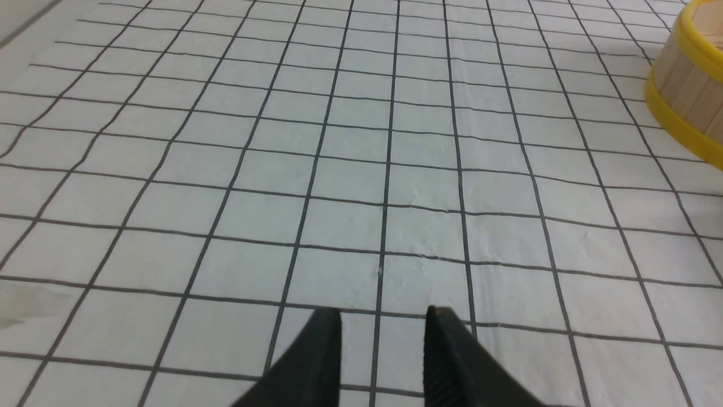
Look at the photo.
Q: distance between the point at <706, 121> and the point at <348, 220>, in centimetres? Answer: Estimated: 27.5 cm.
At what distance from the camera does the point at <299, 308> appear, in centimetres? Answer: That's 26.0 cm.
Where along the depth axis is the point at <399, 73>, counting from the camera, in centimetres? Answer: Roughly 45.0 cm.
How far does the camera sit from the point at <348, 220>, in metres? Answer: Approximately 0.309 m.
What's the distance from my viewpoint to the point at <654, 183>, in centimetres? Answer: Its depth is about 35.5 cm.
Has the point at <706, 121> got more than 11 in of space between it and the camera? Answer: Yes
